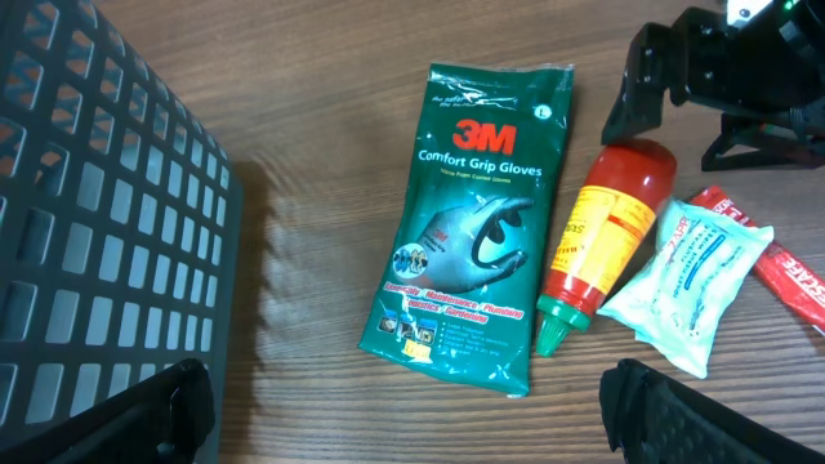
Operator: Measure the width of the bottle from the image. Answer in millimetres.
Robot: 51
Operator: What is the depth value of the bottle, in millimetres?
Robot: 300
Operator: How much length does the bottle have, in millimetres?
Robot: 158
